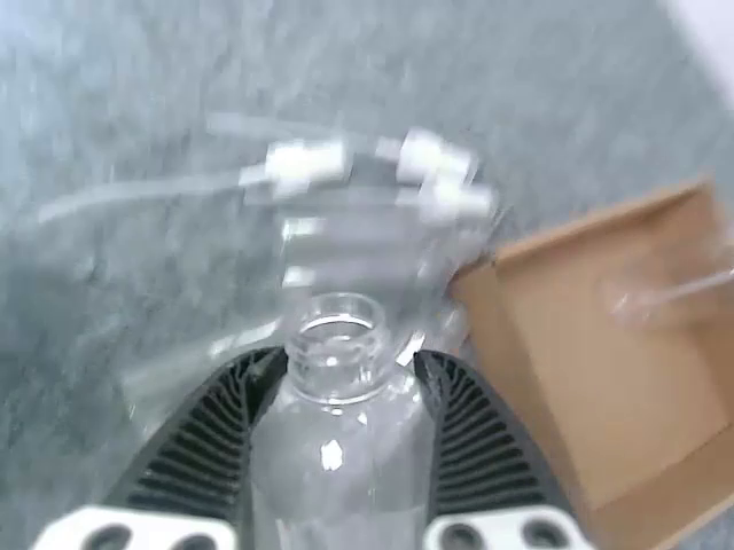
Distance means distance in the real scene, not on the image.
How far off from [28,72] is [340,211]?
188mm

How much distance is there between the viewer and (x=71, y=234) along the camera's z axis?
272 millimetres

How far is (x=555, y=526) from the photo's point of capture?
7.7 cm

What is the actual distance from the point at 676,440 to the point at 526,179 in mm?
230

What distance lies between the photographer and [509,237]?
391mm

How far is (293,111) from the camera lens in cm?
33.1

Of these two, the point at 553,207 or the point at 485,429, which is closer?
the point at 485,429

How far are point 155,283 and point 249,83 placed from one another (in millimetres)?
137

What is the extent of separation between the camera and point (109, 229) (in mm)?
278

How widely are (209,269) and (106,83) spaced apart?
0.122 m

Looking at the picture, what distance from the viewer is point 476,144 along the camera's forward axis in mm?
392

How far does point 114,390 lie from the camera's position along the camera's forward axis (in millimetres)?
262

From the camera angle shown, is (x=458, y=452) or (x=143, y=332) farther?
(x=143, y=332)

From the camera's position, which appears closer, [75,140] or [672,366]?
[75,140]

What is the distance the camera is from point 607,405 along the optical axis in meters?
0.389

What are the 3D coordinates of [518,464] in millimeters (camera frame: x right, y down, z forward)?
(24, 32, 89)

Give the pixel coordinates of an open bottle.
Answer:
(334, 460)

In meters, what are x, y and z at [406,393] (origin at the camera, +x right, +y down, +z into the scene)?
(0.007, 0.028, 0.122)
